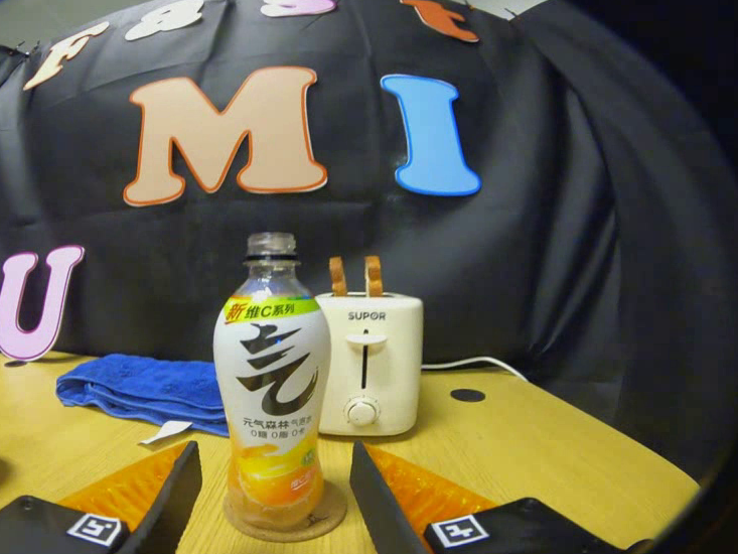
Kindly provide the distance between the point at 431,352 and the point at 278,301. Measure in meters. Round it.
0.50

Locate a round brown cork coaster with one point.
330,515

